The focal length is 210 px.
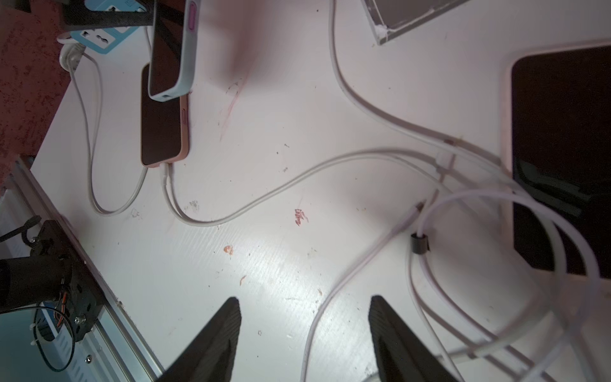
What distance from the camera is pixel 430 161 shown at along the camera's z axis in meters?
0.18

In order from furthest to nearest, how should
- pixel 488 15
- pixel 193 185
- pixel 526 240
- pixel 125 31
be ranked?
pixel 125 31
pixel 193 185
pixel 488 15
pixel 526 240

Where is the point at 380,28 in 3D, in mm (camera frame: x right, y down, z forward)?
(75, -141, 204)

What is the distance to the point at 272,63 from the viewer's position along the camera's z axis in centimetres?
25.5

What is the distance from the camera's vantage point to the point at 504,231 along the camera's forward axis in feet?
0.53

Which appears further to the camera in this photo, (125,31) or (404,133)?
(125,31)

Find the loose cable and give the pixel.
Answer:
[367, 258]

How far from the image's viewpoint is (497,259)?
0.529 ft

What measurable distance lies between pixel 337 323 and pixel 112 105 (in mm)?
458

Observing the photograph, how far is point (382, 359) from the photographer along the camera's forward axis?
3.28 inches

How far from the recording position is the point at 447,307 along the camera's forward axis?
0.17 m

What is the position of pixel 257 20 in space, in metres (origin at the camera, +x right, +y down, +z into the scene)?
(-0.056, -0.196, 0.270)

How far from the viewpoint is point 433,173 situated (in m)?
0.18

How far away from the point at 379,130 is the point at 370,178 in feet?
0.14

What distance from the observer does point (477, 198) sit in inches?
6.71

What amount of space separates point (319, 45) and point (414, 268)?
229 millimetres

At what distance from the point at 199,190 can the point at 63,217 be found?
302 mm

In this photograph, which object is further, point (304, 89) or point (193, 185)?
point (193, 185)
